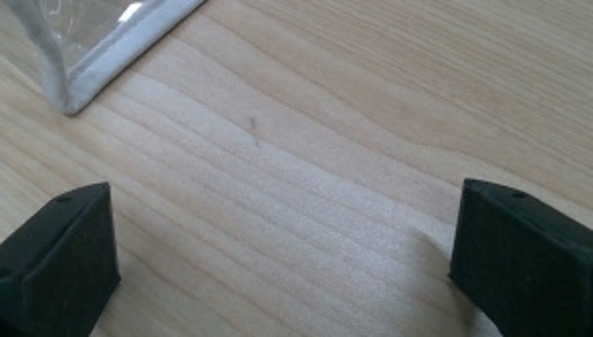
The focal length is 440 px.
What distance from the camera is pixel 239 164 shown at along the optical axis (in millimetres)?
119

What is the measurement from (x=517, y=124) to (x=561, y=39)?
0.134 ft

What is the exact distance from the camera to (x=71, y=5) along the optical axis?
0.141 m

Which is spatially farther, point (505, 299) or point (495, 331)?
point (495, 331)

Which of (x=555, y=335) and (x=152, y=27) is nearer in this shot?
(x=555, y=335)

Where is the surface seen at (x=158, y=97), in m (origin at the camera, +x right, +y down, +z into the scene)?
(-0.041, -0.021, 0.127)

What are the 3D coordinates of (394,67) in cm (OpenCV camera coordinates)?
(3.0, -3.1, 14.0)

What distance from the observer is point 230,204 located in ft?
0.371

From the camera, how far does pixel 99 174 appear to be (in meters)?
0.113

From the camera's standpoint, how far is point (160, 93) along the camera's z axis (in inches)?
5.01

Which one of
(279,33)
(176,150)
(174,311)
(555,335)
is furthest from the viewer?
(279,33)

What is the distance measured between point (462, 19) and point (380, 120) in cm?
5.3

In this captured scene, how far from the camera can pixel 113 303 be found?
0.323 ft

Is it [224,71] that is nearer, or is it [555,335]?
[555,335]

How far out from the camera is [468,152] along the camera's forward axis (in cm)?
12.8

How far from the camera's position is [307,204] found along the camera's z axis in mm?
115

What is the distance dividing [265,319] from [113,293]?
36mm

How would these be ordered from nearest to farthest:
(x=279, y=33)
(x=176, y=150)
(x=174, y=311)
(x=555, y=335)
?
1. (x=555, y=335)
2. (x=174, y=311)
3. (x=176, y=150)
4. (x=279, y=33)

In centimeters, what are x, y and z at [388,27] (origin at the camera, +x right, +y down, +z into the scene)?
(3.0, -4.6, 14.8)

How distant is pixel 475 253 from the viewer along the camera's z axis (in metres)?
0.087

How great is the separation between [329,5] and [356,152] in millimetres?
58

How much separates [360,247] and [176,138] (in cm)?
5.8
